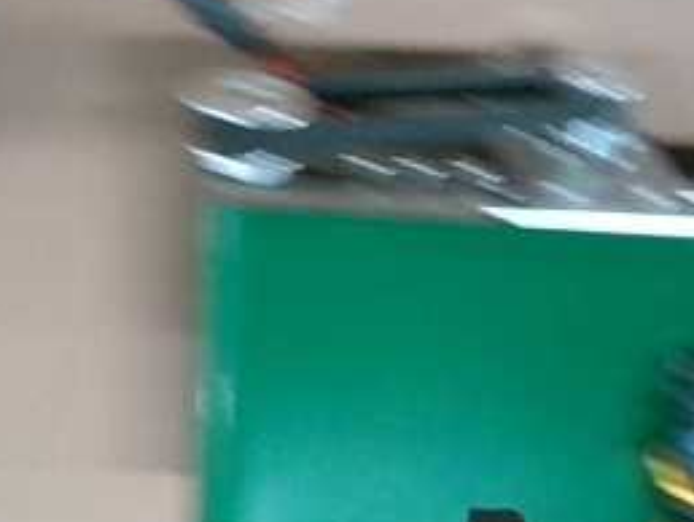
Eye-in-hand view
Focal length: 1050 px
From where the picture was taken, the point at 283,141 is about 266 mm away.
The distance separating the point at 439,184 and the point at 283,141 is roughly 46 mm.
The range offset of the point at 203,501 beyond the point at 439,184 is 54 mm.
By my estimate, the point at 512,114 is 288 mm from the camera.
